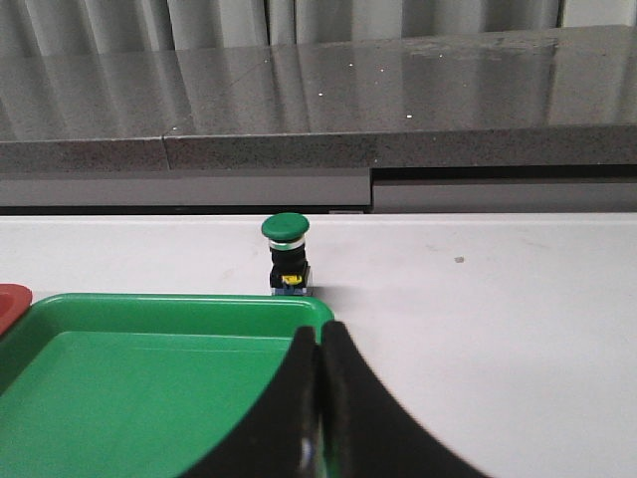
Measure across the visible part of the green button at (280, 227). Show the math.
True span ≈ 3.6 cm
Endpoints: (262, 227), (308, 227)
Apparent span = 308 − 262 = 46 px
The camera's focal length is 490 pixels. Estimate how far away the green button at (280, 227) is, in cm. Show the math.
Depth = focal length × true span ÷ apparent span = 490 × 3.6 ÷ 46 = 38.3 cm
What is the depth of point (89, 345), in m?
0.39
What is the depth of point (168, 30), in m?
1.19
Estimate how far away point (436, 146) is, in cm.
50.0
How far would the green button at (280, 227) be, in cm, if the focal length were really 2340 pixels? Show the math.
Depth = focal length × true span ÷ apparent span = 2340 × 3.6 ÷ 46 = 183.1 cm
